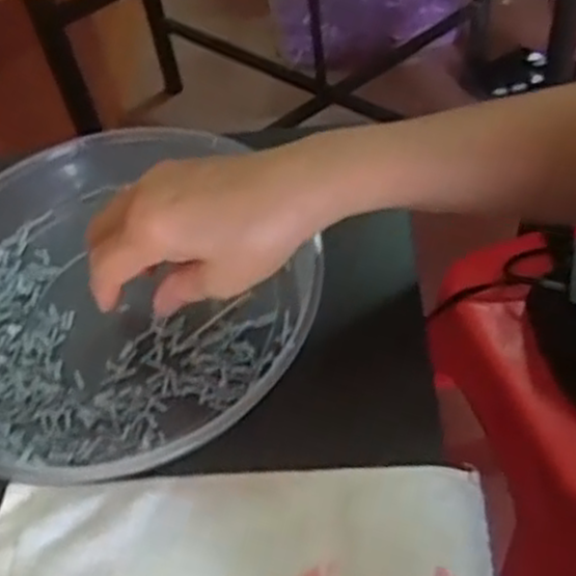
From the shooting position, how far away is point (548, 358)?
2.445 feet

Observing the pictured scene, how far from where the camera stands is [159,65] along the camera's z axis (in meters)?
1.737

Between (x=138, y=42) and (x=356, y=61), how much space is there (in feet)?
1.518

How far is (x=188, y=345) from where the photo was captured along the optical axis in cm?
46.2

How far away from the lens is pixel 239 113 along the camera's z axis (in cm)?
190.6

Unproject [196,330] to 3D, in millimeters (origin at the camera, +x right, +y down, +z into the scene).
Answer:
(-52, 24, 469)

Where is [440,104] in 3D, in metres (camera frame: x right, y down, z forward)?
(0.394, -0.474, 2.034)

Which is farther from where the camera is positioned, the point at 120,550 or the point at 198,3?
the point at 198,3

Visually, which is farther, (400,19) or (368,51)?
(400,19)

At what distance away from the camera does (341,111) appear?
1464 mm

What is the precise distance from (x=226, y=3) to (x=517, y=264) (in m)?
1.084

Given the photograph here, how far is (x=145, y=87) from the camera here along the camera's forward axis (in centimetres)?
177.1

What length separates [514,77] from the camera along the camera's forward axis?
1.651m

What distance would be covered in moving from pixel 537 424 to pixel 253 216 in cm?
45.8

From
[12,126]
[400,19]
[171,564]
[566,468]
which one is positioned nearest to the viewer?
[171,564]

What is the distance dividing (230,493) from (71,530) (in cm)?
7.8

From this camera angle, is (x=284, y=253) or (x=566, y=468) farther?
(x=566, y=468)

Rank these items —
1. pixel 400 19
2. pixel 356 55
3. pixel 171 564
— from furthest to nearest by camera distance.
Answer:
1. pixel 400 19
2. pixel 356 55
3. pixel 171 564

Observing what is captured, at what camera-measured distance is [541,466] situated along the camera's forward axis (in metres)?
0.733

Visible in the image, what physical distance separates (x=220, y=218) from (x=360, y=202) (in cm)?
6.9

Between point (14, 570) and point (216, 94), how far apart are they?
5.111ft

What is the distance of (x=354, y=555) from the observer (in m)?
0.380

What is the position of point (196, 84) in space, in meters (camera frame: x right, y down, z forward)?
(-0.209, -0.465, 1.803)
